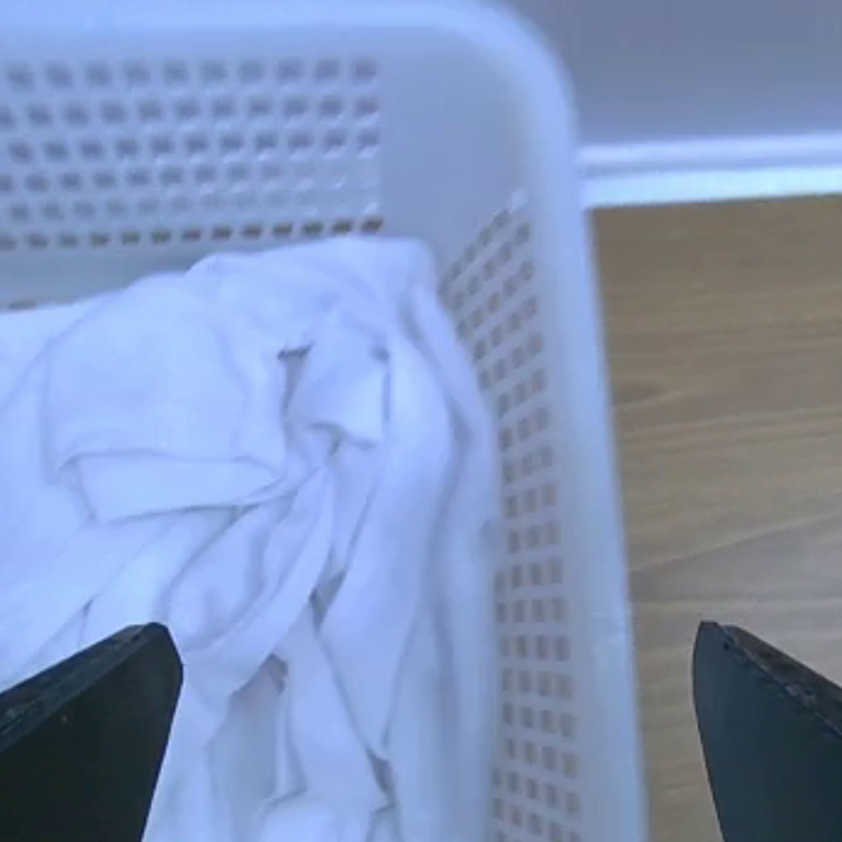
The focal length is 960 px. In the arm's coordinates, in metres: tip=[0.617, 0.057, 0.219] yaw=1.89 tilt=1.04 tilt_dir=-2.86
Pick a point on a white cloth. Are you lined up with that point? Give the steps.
White cloth: pixel (237, 452)
Spot straight below the gripper: (417, 661)
Offset right in the image ≈ -0.056 m
Offset up in the image ≈ 0.065 m
Image right, in the arm's axes = (cos(yaw), sin(yaw)) = (cos(1.89), sin(1.89)) = (-0.314, 0.949)
Image up, in the arm's axes = (-sin(yaw), cos(yaw)) = (-0.949, -0.314)
Move = offset right * image right + offset up * image up = -0.056 * (-0.314, 0.949) + 0.065 * (-0.949, -0.314) = (-0.044, -0.074) m
Goal = tip + move = (0.617, 0.057) + (-0.044, -0.074) = (0.573, -0.017) m
Length of the move = sqrt((-0.044)^2 + (-0.074)^2) = 0.086 m
Lined up (within 0.02 m)? 0.086 >= 0.02, so no
